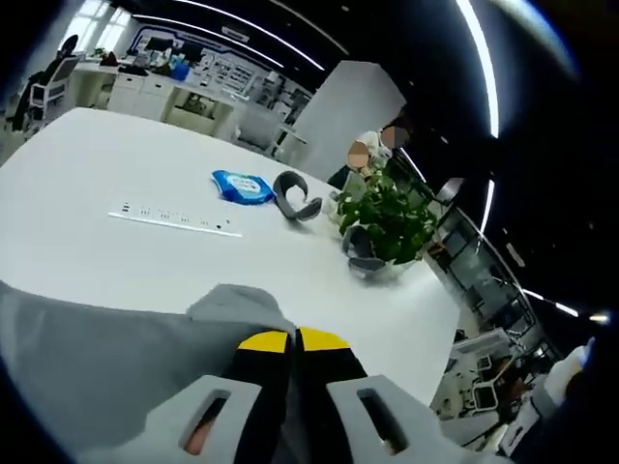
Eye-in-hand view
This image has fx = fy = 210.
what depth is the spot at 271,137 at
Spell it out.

Two hundred forty-two centimetres

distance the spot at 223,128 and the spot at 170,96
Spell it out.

Eighty-four centimetres

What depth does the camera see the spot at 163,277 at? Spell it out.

Twenty-five centimetres

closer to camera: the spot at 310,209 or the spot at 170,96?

The spot at 310,209

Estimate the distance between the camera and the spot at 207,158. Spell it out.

Sixty-one centimetres

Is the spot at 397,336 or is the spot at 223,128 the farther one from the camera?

The spot at 223,128

